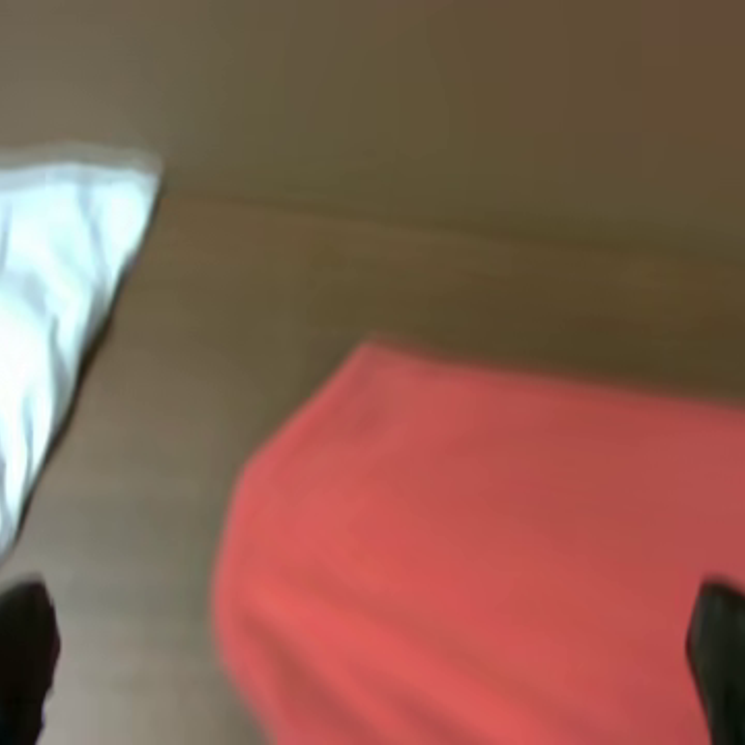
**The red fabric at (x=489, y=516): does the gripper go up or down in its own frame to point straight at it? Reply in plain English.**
In gripper coordinates, the vertical direction toward the red fabric at (x=489, y=516) is down.

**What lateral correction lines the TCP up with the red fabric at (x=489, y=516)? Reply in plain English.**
For the fingers to line up with the red fabric at (x=489, y=516), the hand should shift 5.7 centimeters right.

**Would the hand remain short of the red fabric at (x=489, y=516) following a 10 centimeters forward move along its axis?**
yes

